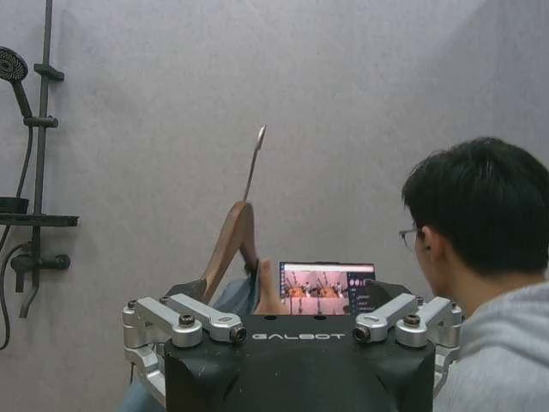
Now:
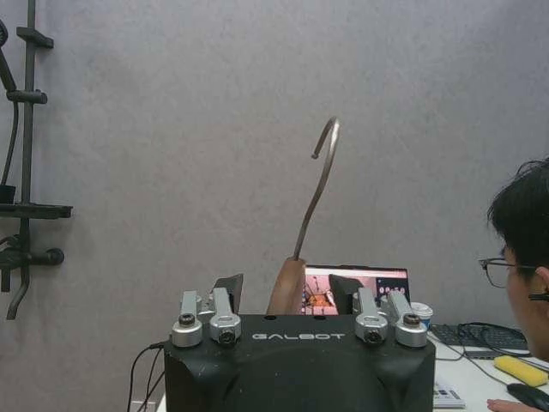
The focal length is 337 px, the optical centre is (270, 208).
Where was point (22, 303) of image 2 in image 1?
[33, 303]
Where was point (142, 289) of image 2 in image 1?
[141, 290]
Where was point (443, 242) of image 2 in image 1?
[408, 242]
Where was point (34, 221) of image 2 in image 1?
[45, 228]
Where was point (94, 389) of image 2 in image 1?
[97, 383]
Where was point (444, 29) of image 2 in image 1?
[399, 59]
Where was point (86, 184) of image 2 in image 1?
[91, 197]
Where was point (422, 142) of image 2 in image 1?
[385, 155]
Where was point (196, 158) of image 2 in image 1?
[188, 172]
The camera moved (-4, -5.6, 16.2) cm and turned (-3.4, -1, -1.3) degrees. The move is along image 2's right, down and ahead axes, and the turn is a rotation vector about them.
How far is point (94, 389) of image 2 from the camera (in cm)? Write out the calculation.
In image 1: (97, 383)
Lens distortion: small
Without the rotation = (97, 383) rotated by (3.4, 1, 1.3) degrees = (105, 353)
Parallax in y = 353 - 389 = -36 px
Pixels from centre = 353 - 208 = 145 px
Depth = (focal length * move down - pixels from centre * move ahead) / parallax = (337 * (-5.6) - 145 * 16.2) / (-36) = (-1887.2 - 2349) / (-36) = -4236.2 / (-36) = 117.7 cm
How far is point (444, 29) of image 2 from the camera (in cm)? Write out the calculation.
In image 1: (399, 59)
Lens distortion: small
Without the rotation = (399, 59) rotated by (3.4, 1, 1.3) degrees = (413, 36)
Parallax in x = 413 - 444 = -31 px
Pixels from centre = 413 - 270 = 143 px
Depth = (focal length * move right - pixels from centre * move ahead) / parallax = (337 * (-4) - 143 * 16.2) / (-31) = (-1348 - 2316.6) / (-31) = -3664.6 / (-31) = 118.2 cm
